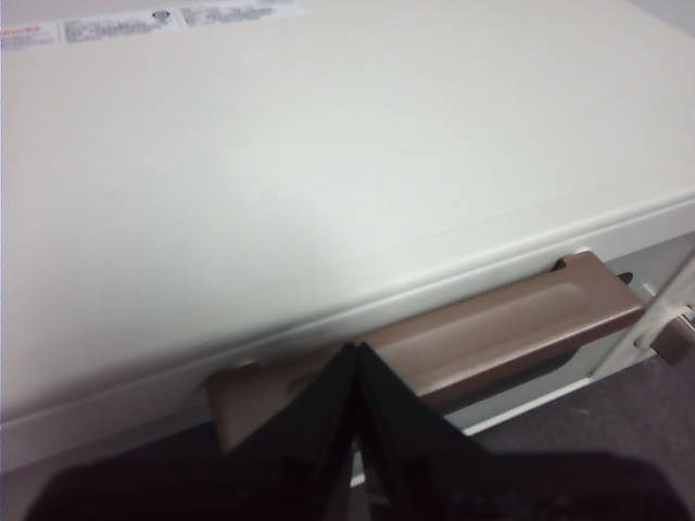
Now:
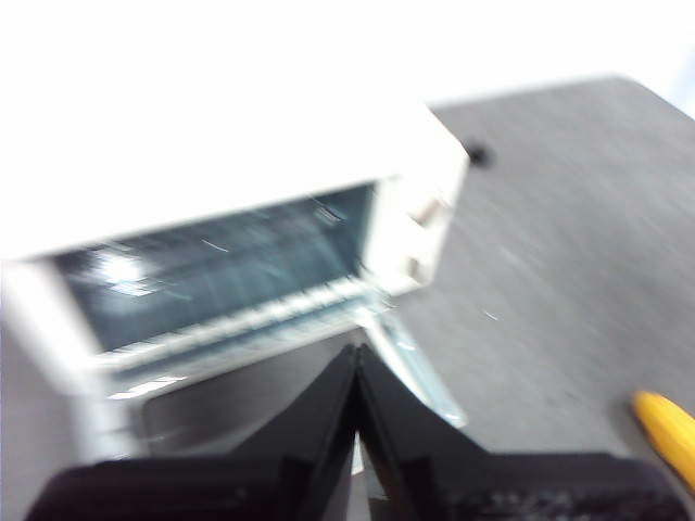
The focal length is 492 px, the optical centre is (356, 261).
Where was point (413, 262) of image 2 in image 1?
[670, 331]
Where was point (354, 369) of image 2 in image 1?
on the gripper
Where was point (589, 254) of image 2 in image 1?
out of view
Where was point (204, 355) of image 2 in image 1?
hidden
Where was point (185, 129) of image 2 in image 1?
[297, 98]
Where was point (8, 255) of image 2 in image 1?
out of view
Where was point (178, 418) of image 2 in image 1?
out of view
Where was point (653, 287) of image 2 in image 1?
out of view
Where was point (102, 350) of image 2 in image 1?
out of view
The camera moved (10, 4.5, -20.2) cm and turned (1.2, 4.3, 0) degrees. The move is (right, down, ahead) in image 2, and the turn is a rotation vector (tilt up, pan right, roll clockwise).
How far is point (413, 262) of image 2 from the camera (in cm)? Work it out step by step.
Same point in image 1: (670, 331)
Lens distortion: small
Without the rotation = (670, 331) rotated by (-1.2, -4.3, 0) degrees = (621, 338)
Shift in x = 621 - 413 = 208 px
Pixels from centre = 621 - 356 = 265 px
Depth = (focal length * move right - pixels from centre * move ahead) / shift = (492 * 10 - 265 * (-20.2)) / 208 = (4920 - (-5353)) / 208 = 10273 / 208 = 49.4 cm
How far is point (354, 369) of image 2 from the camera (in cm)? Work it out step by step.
Same point in image 1: it moves with the camera, so can't triangulate
Depth by eye ≈ 11.1 cm
